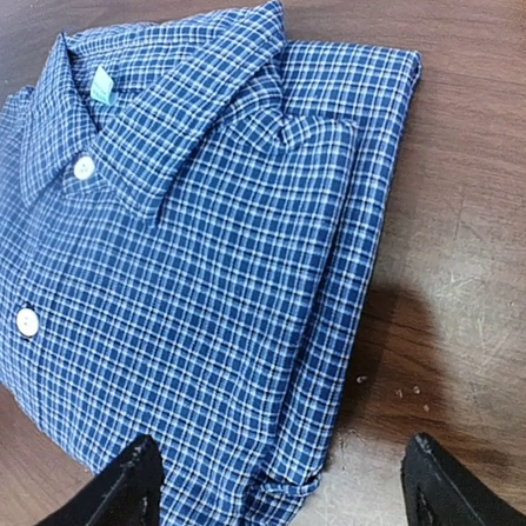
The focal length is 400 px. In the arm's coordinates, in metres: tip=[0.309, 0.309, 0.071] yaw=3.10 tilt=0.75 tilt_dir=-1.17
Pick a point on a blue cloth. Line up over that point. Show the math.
Blue cloth: pixel (193, 278)
Spot straight below the gripper: (330, 427)
Offset right in the image ~ -0.047 m
Offset up in the image ~ 0.056 m
Image right, in the arm's axes = (cos(yaw), sin(yaw)) = (cos(3.10), sin(3.10)) = (-0.999, 0.042)
Image up, in the arm's axes = (-sin(yaw), cos(yaw)) = (-0.042, -0.999)
Move = offset right * image right + offset up * image up = -0.047 * (-0.999, 0.042) + 0.056 * (-0.042, -0.999) = (0.045, -0.058) m
Goal = tip + move = (0.309, 0.309) + (0.045, -0.058) = (0.354, 0.251) m
Distance to move = sqrt(0.045**2 + (-0.058)**2) = 0.073 m
Lined up before moving (within 0.02 m)? 0.073 >= 0.02, so no
